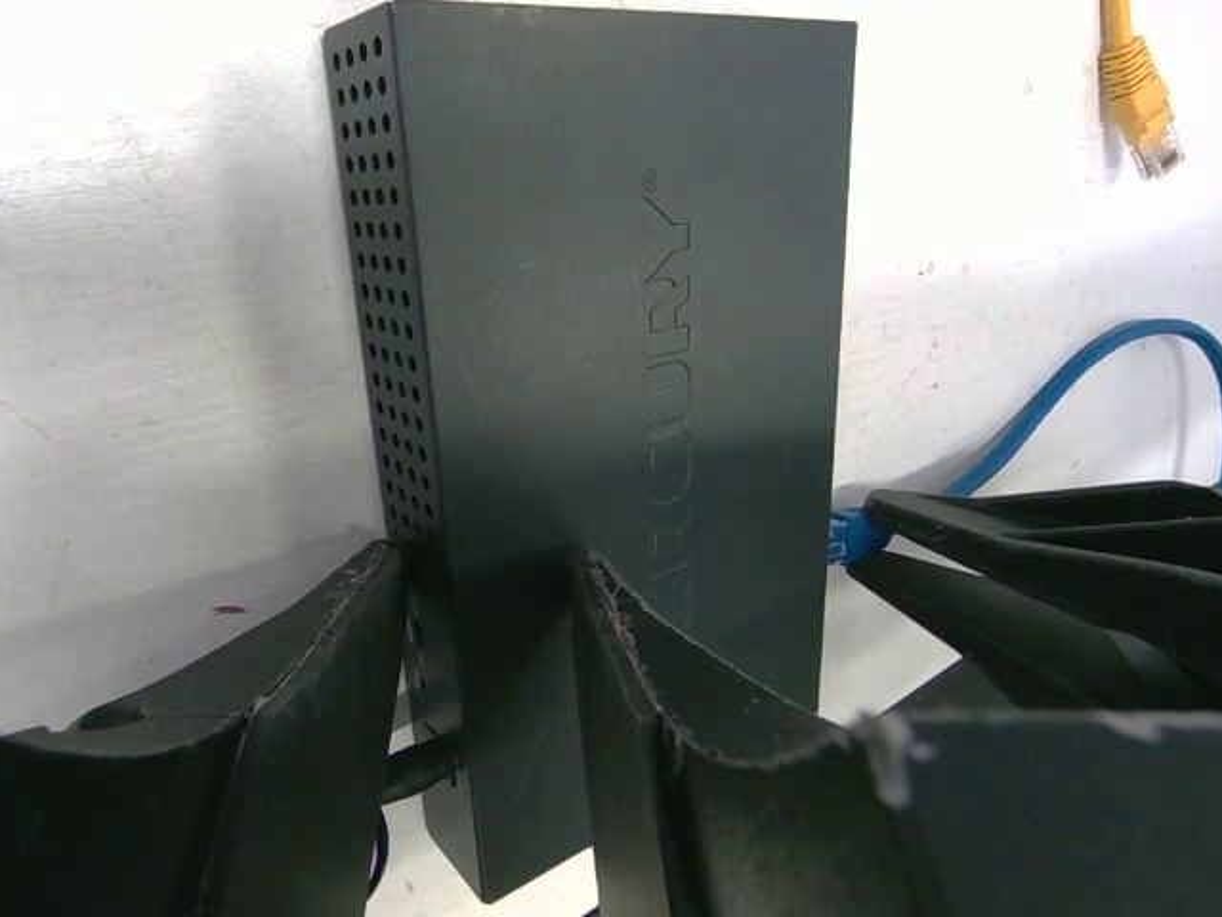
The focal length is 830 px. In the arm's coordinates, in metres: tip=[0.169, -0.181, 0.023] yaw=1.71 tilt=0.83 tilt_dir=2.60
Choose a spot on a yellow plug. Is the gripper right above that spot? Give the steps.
Yellow plug: at (1129, 77)
Where the gripper would land: (486, 562)
Offset right in the image ≈ 0.235 m
Offset up in the image ≈ 0.105 m
Image right, in the arm's axes = (cos(yaw), sin(yaw)) = (cos(1.71), sin(1.71)) = (-0.139, 0.990)
Image up, in the arm's axes = (-sin(yaw), cos(yaw)) = (-0.990, -0.139)
Move = offset right · image right + offset up · image up = 0.235 · (-0.139, 0.990) + 0.105 · (-0.990, -0.139) = (-0.137, 0.218) m
Target = tip + move = (0.169, -0.181) + (-0.137, 0.218) = (0.032, 0.037) m
Length of the move = √((-0.137)² + 0.218²) = 0.257 m
Lined up (within 0.02 m)? 0.257 ≥ 0.02, so no
